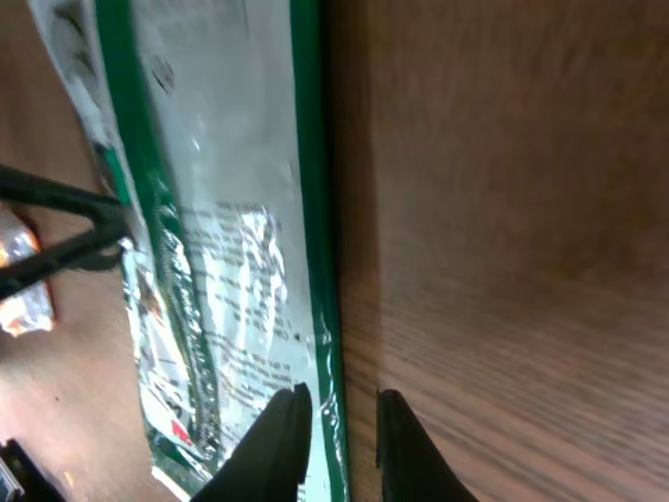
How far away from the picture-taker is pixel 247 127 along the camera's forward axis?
0.378 feet

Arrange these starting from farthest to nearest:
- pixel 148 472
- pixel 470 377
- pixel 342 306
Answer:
pixel 148 472 → pixel 342 306 → pixel 470 377

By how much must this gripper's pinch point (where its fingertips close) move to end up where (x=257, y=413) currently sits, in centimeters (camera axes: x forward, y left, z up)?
(5.2, 2.4, -1.8)

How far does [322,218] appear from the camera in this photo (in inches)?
4.63

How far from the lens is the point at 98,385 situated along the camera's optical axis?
0.950ft

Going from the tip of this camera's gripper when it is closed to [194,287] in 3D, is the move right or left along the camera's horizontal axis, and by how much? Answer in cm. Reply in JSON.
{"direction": "left", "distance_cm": 4.5}

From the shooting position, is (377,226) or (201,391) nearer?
(377,226)

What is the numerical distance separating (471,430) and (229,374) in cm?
7.9

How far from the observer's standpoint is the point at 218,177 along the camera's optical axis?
0.13 metres

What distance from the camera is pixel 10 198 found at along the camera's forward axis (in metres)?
0.17

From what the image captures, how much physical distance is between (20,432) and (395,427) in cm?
59.4

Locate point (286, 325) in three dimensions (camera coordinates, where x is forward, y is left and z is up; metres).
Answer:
(0.129, 0.014, -0.021)

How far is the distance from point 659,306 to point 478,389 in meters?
0.04

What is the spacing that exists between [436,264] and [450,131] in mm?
31

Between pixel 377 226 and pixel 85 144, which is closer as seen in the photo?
pixel 377 226

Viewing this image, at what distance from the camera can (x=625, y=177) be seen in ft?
0.26

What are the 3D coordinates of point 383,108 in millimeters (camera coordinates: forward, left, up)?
(106, -12, 33)

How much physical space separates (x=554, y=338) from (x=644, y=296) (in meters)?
0.02

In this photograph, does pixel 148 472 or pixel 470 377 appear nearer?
pixel 470 377

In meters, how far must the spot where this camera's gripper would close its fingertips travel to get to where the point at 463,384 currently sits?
0.04

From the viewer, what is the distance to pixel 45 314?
296mm

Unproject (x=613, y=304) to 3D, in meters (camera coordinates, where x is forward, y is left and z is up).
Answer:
(0.086, -0.053, -0.010)

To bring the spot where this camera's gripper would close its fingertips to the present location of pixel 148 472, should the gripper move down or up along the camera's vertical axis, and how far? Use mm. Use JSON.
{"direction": "down", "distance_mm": 100}

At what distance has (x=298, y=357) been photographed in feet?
0.43

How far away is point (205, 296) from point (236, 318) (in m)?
0.01

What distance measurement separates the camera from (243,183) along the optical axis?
12.1 centimetres

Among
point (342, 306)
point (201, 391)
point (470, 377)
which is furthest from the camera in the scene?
point (201, 391)
